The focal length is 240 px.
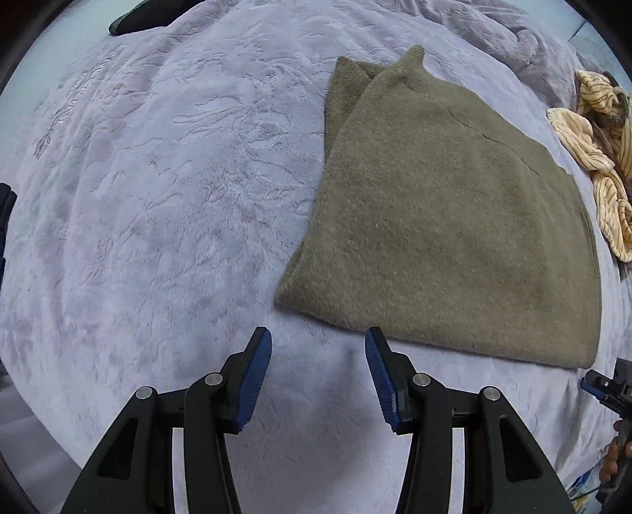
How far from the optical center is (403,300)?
148 mm

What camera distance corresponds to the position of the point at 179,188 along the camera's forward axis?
15.1 centimetres

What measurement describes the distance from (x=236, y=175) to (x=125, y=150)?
126mm

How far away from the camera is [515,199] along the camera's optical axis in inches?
6.54

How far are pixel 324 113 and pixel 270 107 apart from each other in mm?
45

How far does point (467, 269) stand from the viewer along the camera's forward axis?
159 mm

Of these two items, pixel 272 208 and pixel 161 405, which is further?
pixel 272 208

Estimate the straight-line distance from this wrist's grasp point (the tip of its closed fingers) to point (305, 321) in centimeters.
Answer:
1.9

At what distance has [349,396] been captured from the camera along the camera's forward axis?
0.142 metres

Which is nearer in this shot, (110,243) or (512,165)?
(110,243)

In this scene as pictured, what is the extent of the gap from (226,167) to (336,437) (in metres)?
0.204

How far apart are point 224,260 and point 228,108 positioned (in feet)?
0.430

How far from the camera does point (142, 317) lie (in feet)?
0.441

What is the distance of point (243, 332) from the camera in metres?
0.142

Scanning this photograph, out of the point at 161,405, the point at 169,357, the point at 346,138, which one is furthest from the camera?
the point at 346,138

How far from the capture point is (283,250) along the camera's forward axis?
0.153 m

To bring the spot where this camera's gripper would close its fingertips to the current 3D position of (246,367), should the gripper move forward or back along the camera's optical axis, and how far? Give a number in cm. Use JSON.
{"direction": "back", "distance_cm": 4.8}

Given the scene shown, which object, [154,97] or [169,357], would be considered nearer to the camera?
[169,357]

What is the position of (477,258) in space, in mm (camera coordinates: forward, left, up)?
(160, -125, 8)

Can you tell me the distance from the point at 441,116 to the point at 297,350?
0.789ft

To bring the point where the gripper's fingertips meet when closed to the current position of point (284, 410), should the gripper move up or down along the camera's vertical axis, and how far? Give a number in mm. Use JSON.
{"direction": "down", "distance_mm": 56}

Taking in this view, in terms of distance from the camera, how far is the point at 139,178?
0.149m

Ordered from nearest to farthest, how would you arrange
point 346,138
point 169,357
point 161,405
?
point 161,405 → point 169,357 → point 346,138

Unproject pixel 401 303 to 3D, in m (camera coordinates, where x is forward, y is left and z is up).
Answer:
(0.147, -0.053, -0.022)

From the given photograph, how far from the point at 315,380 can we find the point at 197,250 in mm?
114

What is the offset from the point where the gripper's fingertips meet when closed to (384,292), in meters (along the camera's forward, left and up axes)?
(0.018, -0.042, 0.020)

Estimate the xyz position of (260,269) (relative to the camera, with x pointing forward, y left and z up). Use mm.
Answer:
(150, 36, -1)
